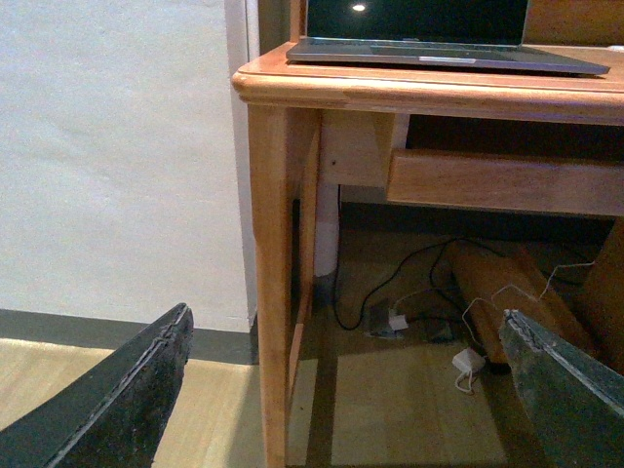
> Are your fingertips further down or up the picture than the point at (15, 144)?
down
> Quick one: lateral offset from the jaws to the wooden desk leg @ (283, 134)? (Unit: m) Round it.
left 0.03 metres
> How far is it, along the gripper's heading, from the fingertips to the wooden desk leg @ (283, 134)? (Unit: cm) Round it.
28 centimetres
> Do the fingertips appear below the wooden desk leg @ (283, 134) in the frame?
yes
